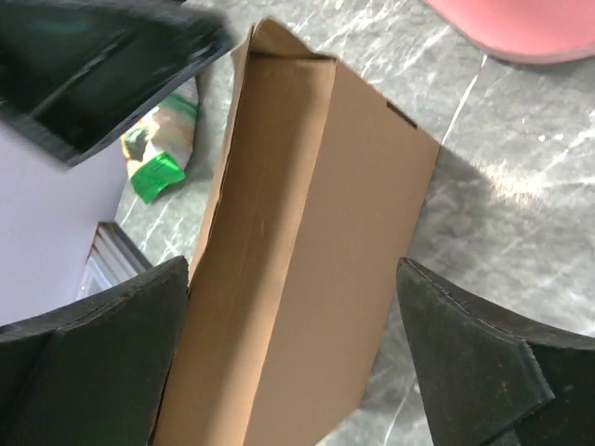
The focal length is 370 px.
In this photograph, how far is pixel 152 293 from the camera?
115mm

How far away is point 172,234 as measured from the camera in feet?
1.834

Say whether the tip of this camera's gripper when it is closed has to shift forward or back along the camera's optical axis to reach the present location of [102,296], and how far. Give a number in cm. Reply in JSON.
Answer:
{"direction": "back", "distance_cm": 5.0}

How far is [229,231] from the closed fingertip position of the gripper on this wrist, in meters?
0.053

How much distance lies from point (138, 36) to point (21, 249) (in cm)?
67.7

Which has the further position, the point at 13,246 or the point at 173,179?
the point at 13,246

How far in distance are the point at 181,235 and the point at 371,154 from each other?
0.396m

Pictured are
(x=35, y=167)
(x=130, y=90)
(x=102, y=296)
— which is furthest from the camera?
(x=35, y=167)

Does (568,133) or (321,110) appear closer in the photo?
(321,110)

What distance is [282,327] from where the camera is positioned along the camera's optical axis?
0.197m

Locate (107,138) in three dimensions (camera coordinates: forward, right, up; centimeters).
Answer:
(14.9, -8.1, 3.4)

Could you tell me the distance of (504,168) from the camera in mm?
287

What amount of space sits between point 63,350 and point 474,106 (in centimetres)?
32.4

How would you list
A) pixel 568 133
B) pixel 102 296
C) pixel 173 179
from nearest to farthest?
pixel 102 296 < pixel 568 133 < pixel 173 179

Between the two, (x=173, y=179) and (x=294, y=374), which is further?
(x=173, y=179)

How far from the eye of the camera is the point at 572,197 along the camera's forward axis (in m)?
0.259

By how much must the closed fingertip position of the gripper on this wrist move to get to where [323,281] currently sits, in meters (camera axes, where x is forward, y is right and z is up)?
(0.070, 0.016, -0.017)

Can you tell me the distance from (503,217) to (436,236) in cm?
5.4

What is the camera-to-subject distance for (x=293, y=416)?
0.239m

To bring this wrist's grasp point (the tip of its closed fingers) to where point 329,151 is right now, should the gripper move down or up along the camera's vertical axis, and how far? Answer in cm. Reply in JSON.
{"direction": "up", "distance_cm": 5.4}

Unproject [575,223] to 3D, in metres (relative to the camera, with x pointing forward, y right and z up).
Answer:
(0.257, 0.192, -0.002)

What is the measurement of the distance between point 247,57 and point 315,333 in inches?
6.41

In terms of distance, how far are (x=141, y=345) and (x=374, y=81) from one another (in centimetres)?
33.3

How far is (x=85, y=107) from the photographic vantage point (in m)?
0.141

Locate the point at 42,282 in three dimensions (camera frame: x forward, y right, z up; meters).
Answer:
(0.686, -0.498, -0.116)

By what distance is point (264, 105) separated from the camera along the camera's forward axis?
0.180m

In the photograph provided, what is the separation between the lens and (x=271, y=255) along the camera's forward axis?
7.35 inches
